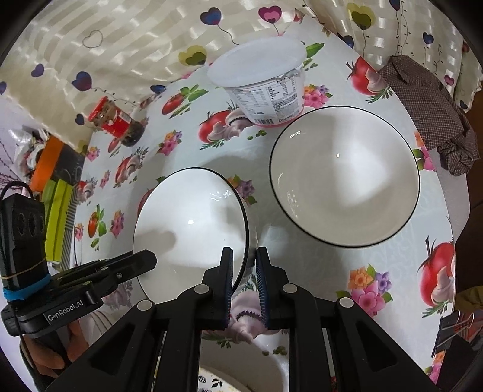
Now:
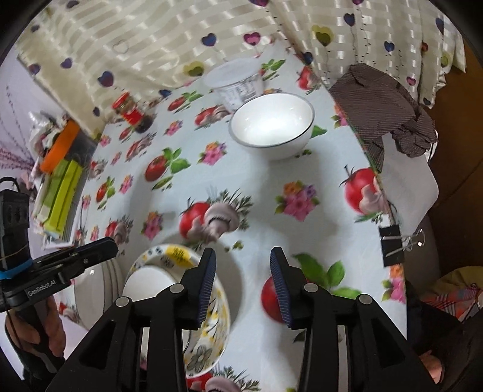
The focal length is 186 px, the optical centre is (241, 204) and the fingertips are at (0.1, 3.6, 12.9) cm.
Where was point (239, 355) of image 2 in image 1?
out of view
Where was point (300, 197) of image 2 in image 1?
[370, 292]
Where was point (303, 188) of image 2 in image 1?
[375, 278]
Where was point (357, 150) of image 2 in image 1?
[442, 212]
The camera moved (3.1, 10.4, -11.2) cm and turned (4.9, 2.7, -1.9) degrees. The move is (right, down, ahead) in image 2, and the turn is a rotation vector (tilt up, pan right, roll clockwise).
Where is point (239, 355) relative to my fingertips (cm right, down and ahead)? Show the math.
Match in image 1: out of view, so can't triangulate
Depth ≈ 17.5 cm
Right of the camera ≈ -0.2 cm
Down from the camera ≈ 18.7 cm
From the fingertips = (right, down, depth) - fingertips = (-0.2, 18.7, 17.5) - (0.1, 3.6, 12.9) = (-0.3, 15.1, 4.6) cm
Between the fingers? no
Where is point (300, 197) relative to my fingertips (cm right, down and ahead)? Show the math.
Match in image 1: (370, 292)
Lens distortion: too large to triangulate
Depth ≈ 23.5 cm
Right of the camera ≈ 7.8 cm
Down from the camera ≈ -0.9 cm
From the fingertips = (right, down, depth) - fingertips = (7.8, -0.9, 23.5) - (0.1, 3.6, 12.9) = (7.7, -4.5, 10.6) cm
Between the fingers? no
